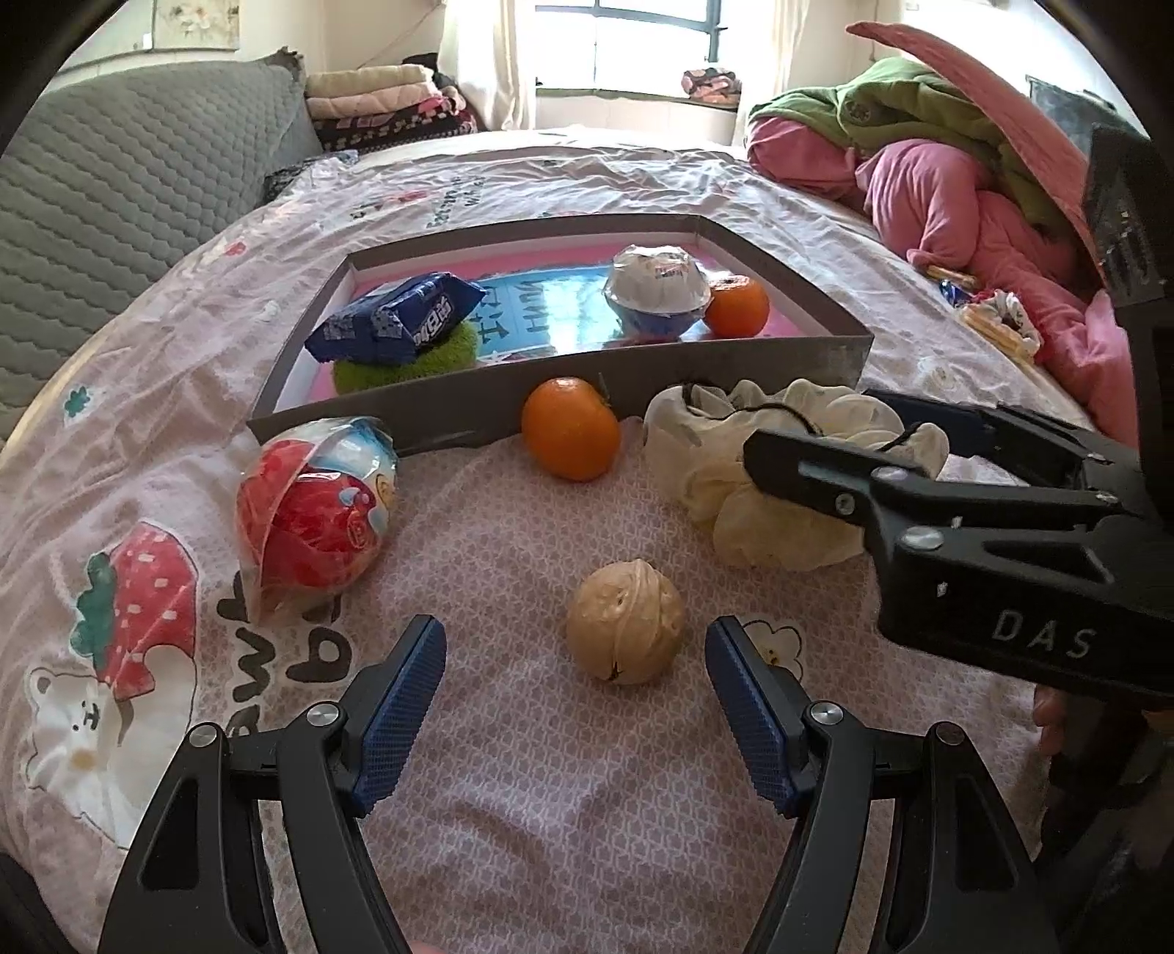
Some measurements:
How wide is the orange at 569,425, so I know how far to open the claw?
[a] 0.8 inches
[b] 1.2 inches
b
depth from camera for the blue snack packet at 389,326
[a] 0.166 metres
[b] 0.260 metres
a
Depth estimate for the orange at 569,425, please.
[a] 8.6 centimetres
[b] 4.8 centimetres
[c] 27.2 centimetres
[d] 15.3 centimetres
d
